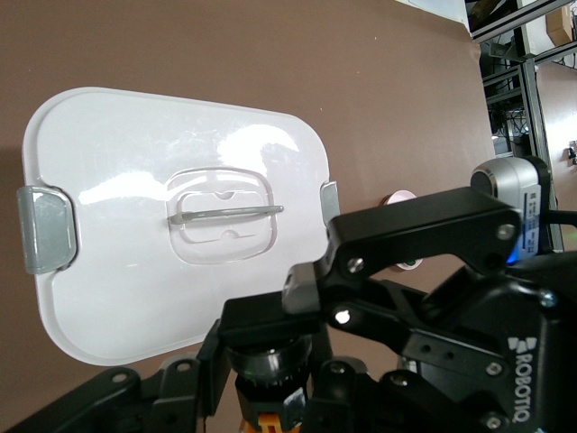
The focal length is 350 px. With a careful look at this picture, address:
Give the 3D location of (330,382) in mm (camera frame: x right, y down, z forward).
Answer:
(12, 51, 110)

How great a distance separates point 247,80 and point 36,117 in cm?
37.1

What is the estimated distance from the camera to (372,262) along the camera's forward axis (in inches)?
4.76

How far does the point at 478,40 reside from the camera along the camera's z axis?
1.18 metres

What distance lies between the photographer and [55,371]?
38.5cm

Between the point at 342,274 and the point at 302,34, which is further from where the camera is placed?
the point at 302,34

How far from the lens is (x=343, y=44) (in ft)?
2.46

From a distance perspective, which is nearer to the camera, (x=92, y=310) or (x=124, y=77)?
(x=92, y=310)

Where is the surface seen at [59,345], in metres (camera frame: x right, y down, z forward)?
(-0.179, 0.097, 0.267)

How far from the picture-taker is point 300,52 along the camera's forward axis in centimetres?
66.7

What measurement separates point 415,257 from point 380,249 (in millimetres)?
14

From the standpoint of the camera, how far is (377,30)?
0.83 m

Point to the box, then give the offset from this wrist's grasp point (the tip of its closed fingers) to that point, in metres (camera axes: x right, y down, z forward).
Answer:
(181,217), offset (-0.093, -0.065, 0.165)

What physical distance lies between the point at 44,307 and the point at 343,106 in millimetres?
629

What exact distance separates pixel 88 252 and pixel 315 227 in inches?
9.89

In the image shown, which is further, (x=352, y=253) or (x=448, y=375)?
(x=448, y=375)

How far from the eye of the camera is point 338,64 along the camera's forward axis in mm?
733

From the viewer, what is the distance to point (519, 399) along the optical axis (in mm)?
148
